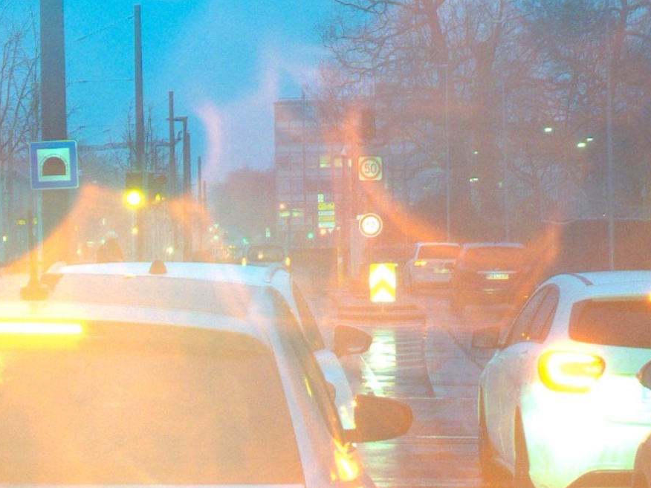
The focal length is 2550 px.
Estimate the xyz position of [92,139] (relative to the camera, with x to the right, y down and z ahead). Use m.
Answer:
(-2.91, -1.30, 31.79)

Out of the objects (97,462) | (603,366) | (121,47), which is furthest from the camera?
(121,47)

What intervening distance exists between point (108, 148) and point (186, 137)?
97 centimetres

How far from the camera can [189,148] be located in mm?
31737

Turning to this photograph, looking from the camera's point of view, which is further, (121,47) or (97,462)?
(121,47)

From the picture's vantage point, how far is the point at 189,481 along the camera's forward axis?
17.1 feet

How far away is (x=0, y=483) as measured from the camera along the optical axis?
517cm

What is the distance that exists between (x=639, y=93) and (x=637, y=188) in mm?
505

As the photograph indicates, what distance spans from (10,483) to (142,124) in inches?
1055

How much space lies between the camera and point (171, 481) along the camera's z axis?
5.17m

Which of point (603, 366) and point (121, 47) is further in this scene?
point (121, 47)

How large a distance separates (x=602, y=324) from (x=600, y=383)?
12.6 inches

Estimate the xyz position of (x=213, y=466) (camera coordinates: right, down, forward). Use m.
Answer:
(-0.23, 0.45, 5.15)

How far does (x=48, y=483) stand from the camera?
5.16 metres

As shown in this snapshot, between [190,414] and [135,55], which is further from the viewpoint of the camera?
[135,55]

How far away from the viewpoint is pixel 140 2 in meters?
31.7

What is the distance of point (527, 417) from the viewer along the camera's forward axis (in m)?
13.9

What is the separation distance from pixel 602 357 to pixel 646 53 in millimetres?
1650

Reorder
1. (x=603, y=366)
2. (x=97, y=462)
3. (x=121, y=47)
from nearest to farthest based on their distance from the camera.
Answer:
(x=97, y=462) → (x=603, y=366) → (x=121, y=47)

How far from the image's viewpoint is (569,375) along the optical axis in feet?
45.6

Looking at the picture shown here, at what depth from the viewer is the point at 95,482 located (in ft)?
17.0

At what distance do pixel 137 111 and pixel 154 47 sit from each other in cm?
82

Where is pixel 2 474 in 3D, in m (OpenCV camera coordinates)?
(-0.65, 0.46, 5.14)
